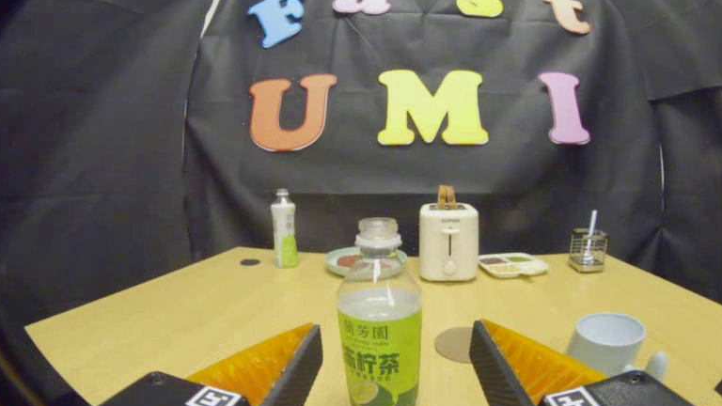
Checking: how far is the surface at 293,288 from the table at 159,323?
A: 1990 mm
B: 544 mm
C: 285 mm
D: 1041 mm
C
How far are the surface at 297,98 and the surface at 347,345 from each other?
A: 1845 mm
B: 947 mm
B
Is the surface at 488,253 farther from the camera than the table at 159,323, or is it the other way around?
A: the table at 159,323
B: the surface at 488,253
B
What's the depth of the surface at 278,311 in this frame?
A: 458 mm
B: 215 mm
A
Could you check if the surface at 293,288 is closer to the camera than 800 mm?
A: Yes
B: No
A
